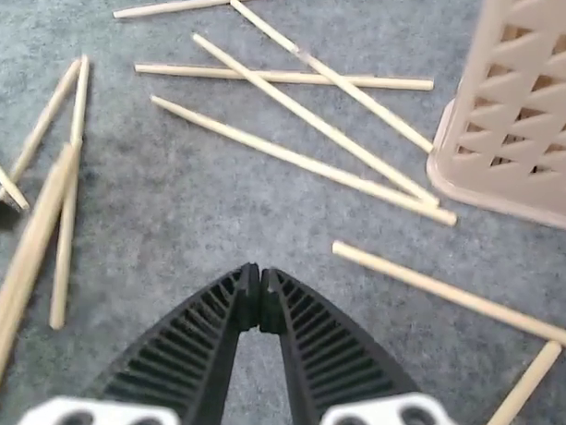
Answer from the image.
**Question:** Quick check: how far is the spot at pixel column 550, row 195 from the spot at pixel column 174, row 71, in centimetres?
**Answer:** About 23.0cm

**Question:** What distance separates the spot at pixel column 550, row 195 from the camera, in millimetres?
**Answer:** About 181mm

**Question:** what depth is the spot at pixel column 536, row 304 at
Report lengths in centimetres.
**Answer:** About 17.8cm

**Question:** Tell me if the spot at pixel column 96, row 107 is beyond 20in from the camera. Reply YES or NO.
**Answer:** NO

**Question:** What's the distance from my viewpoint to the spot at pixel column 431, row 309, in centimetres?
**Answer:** About 18.3cm

